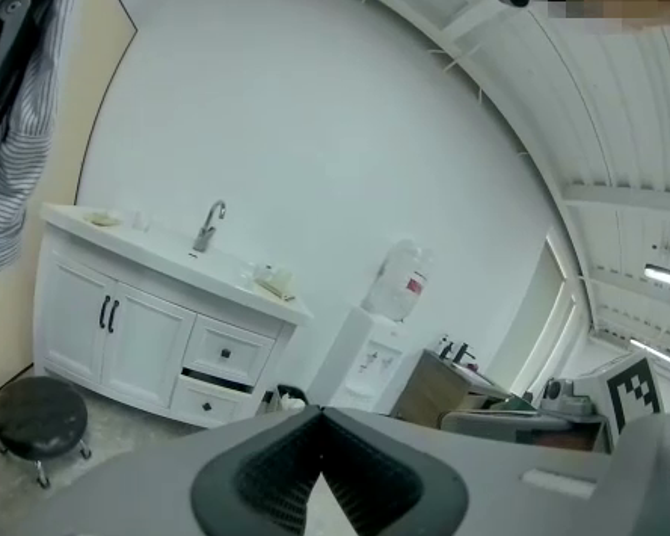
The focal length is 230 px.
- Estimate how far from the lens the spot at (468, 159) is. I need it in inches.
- 60.2 in.
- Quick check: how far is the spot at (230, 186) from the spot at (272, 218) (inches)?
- 10.4 in.
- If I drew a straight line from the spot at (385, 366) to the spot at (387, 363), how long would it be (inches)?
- 0.8 in.
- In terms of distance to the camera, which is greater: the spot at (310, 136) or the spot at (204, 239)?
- The spot at (310, 136).
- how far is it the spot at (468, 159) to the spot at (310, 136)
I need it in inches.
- 46.4 in.
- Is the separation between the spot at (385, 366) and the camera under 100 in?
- Yes.
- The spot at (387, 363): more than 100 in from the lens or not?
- No.
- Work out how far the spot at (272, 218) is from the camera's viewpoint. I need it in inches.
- 44.9 in.
